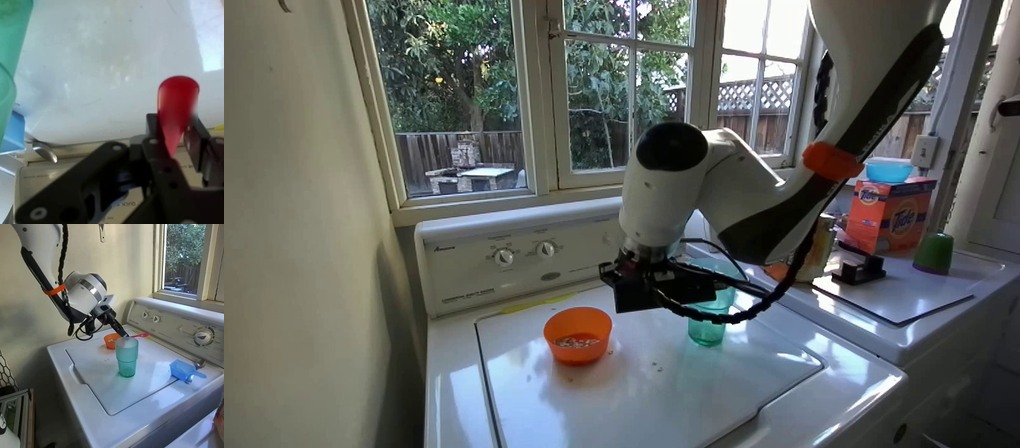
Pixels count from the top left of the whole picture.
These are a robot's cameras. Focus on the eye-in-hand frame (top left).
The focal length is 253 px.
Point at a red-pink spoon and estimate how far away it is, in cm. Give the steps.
Position in the image: (178, 104)
Edges: (157, 112), (190, 118)
Size in the image = √((190 - 157)² + (118 - 112)²) = 34 px
True size ≈ 2.0 cm
Distance from the camera = focal length · true size / size in the image = 253 · 2.0 / 34 = 14.9 cm
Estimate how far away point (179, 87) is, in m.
0.14
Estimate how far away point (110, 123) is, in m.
0.36
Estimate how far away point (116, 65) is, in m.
0.25
